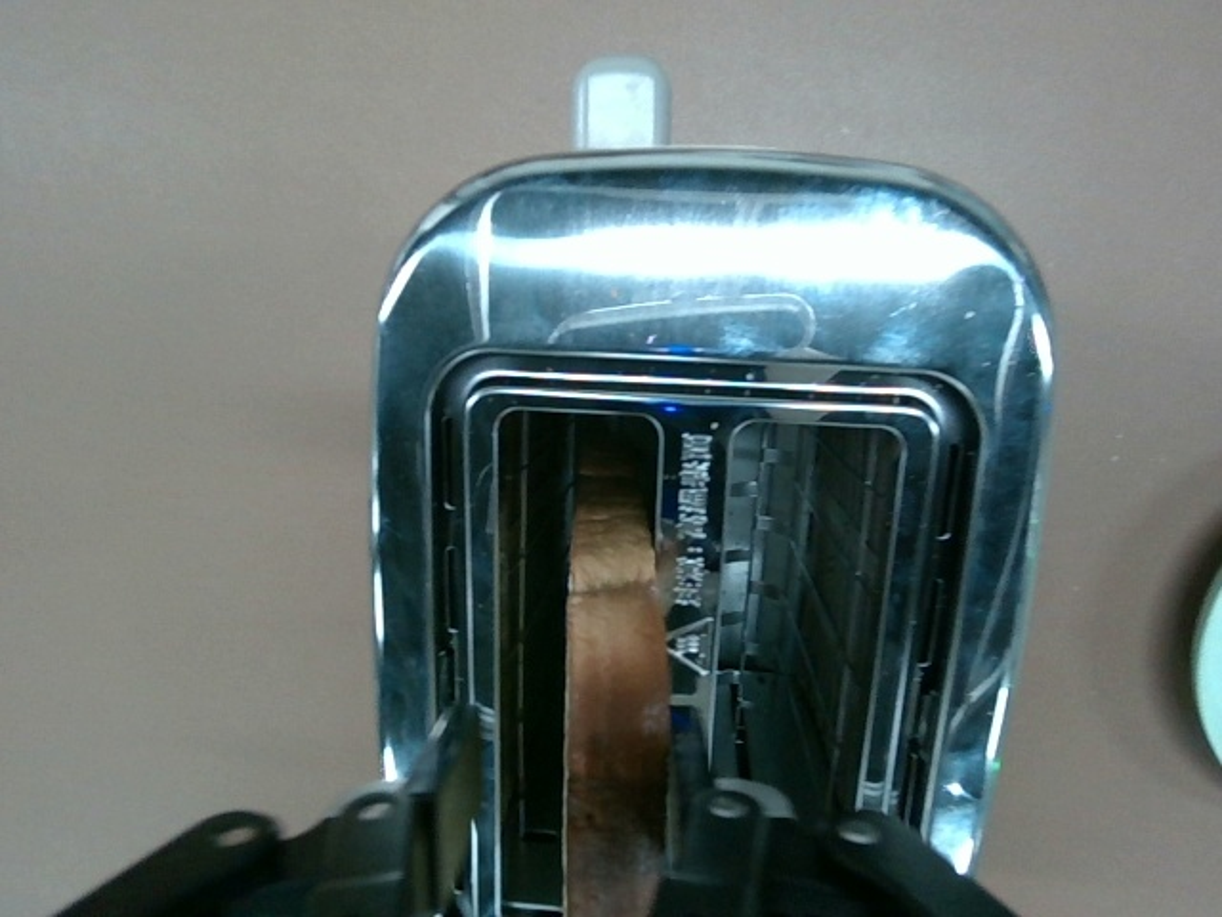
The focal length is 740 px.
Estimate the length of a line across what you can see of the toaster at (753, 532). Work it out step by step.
Actual size: about 14.9 cm
Opposite edges: (373, 532), (1037, 532)
Apparent size = 1037 - 373 = 664 px
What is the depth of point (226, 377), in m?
0.36
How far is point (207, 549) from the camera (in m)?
0.38
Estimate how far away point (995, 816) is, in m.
0.38
